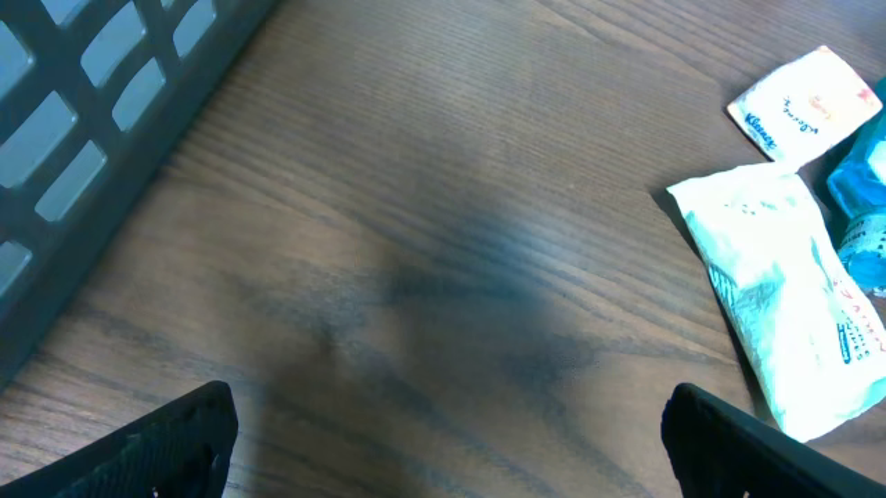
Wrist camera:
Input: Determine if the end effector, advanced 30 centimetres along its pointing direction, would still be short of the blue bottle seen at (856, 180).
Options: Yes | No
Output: No
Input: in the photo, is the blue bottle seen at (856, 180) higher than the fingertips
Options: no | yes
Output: yes
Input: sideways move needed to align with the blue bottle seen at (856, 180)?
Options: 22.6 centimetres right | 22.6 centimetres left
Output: 22.6 centimetres right
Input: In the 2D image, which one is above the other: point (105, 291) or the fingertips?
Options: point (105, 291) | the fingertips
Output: point (105, 291)
